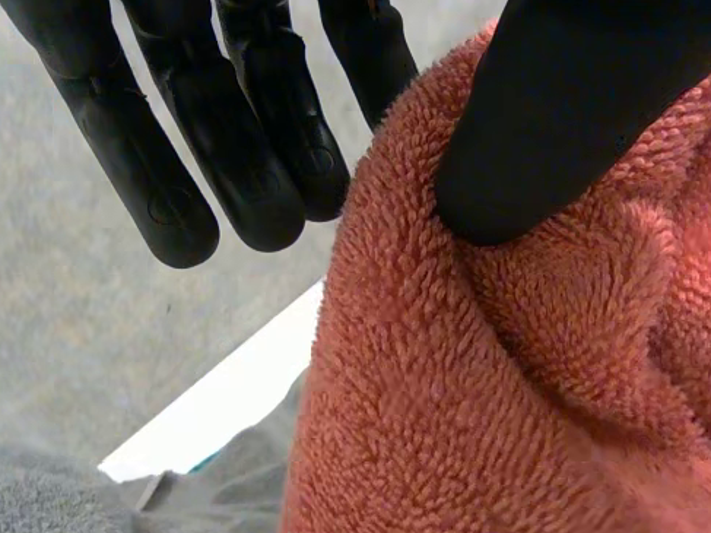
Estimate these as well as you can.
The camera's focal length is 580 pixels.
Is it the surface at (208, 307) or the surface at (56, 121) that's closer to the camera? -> The surface at (56, 121) is the nearer one.
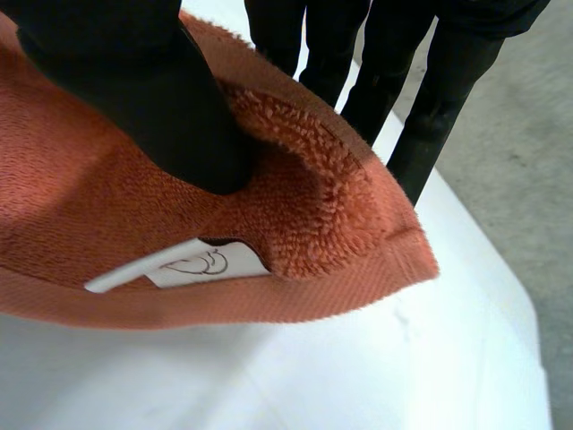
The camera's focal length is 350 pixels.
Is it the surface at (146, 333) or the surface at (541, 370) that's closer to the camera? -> The surface at (146, 333) is the nearer one.
